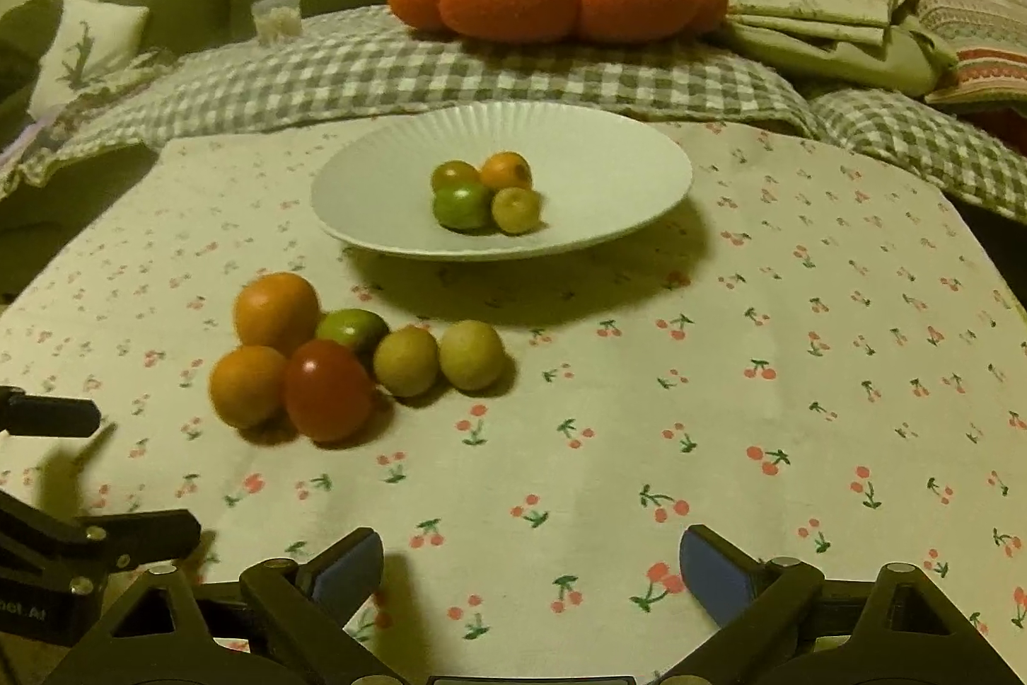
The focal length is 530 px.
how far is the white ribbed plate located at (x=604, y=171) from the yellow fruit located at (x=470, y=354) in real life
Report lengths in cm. 17.4 cm
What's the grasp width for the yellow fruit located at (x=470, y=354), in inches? 1.0 in
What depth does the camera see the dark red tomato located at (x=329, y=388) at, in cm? 17.7 cm
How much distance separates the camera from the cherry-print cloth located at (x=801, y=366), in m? 0.212 m
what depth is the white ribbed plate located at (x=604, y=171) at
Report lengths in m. 0.298 m
